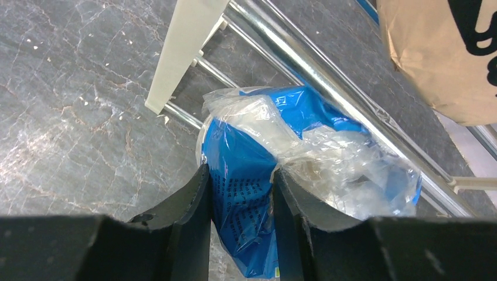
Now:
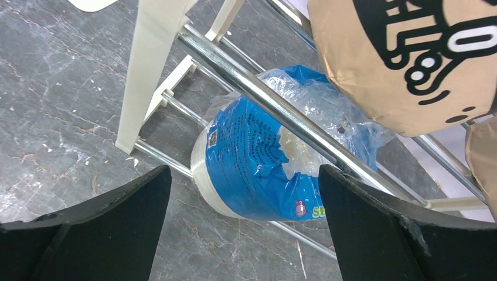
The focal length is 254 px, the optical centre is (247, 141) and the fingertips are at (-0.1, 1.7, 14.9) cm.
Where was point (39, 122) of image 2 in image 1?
[75, 74]
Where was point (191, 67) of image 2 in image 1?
[223, 23]
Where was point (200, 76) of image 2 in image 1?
[231, 32]
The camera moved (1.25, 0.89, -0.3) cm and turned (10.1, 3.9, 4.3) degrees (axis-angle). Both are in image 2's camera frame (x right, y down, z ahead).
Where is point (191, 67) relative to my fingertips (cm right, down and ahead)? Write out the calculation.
In image 1: (223, 23)
Lens distortion: small
Without the rotation = (223, 23) rotated by (-10.1, -3.9, -4.3) degrees = (201, 76)
Parallax in x = 201 - 191 = 10 px
Pixels from centre = 201 - 247 = -46 px
Depth = (focal length · move right - pixels from centre · move ahead) / parallax = (254 · 1.25 - (-46) · (-0.3)) / 10 = (317.5 - 13.8) / 10 = 303.7 / 10 = 30.4 cm
Right of the camera = (x - centre x) · depth / focal length = (191 - 247) · 30.4 / 254 = -6.7 cm
Down from the camera = (y - centre y) · depth / focal length = (67 - 141) · 30.4 / 254 = -8.9 cm
Offset = (right, down, depth) - fingertips = (-6.7, -8.9, 30.4) - (-0.1, 1.7, 14.9) = (-6.6, -10.6, 15.5) cm
Between the fingers? no
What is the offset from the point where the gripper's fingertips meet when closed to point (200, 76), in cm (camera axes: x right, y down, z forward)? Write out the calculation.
In image 1: (231, 32)
Lens distortion: small
Without the rotation = (231, 32) rotated by (-10.1, -3.9, -4.3) degrees = (209, 83)
Parallax in x = 209 - 200 = 9 px, too small to triangulate
Depth by eye ≈ 32.1 cm
Right of the camera = (x - centre x) · depth / focal length = (200 - 247) · 32.1 / 254 = -5.9 cm
Down from the camera = (y - centre y) · depth / focal length = (76 - 141) · 32.1 / 254 = -8.2 cm
Offset = (right, down, depth) - fingertips = (-5.9, -8.2, 32.1) - (-0.1, 1.7, 14.9) = (-5.8, -9.9, 17.2) cm
Between the fingers? no
